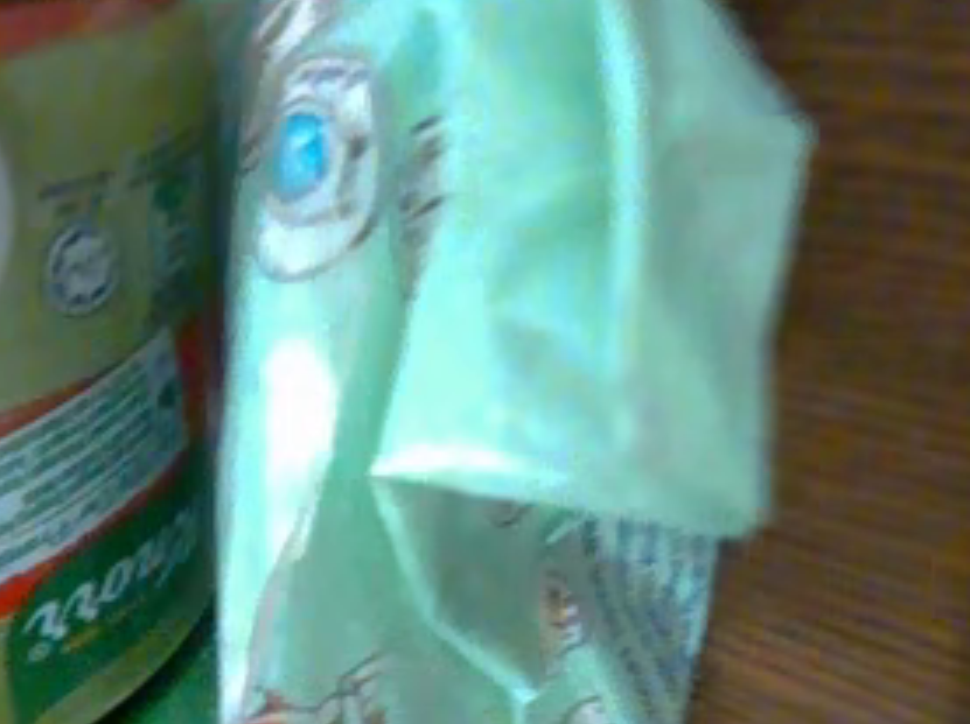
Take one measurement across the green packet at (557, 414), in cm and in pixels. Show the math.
Actual span ~ 3.6 cm
Endpoints: (230, 387), (764, 432)
Span in the image = sqrt((764 - 230)**2 + (432 - 387)**2) = 536 px
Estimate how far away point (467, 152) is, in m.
0.069
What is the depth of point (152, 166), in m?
0.080
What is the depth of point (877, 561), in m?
0.103
